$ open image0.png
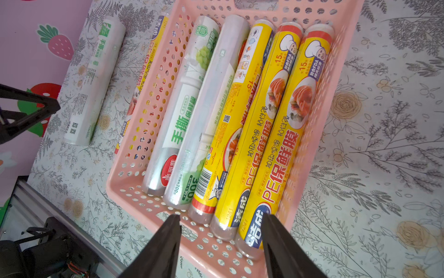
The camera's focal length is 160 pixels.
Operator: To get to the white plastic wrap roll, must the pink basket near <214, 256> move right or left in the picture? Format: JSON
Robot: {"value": "left"}
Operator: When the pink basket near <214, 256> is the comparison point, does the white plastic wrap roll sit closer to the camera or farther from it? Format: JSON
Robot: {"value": "farther"}
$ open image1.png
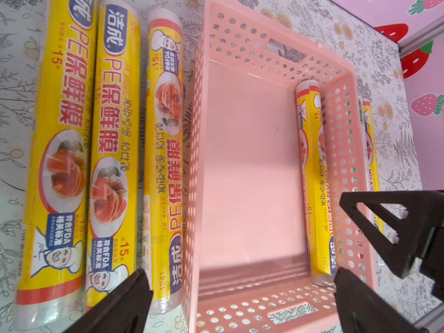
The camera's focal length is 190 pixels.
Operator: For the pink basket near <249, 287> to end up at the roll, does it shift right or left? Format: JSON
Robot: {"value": "left"}
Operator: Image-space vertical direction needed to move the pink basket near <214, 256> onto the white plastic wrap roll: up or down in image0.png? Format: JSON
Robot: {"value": "up"}
